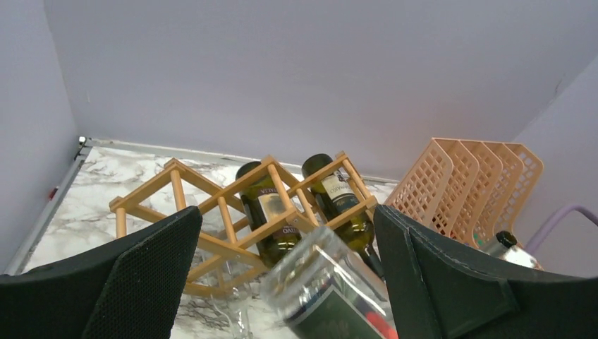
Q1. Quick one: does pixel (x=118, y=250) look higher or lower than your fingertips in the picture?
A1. Pixel (x=118, y=250) is lower in the picture.

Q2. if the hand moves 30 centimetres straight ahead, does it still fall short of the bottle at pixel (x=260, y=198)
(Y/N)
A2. N.

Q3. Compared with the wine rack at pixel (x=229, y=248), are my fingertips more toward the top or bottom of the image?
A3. The fingertips are nearer the top of the image than the wine rack at pixel (x=229, y=248).

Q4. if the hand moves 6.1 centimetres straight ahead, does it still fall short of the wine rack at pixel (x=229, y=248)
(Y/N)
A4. Y.

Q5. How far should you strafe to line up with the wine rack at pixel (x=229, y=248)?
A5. The left-right offset of the wine rack at pixel (x=229, y=248) with respect to the end effector is 9.4 centimetres to the left.

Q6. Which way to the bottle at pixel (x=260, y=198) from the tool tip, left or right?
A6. In the photo, the bottle at pixel (x=260, y=198) is found to the left of the gripper.

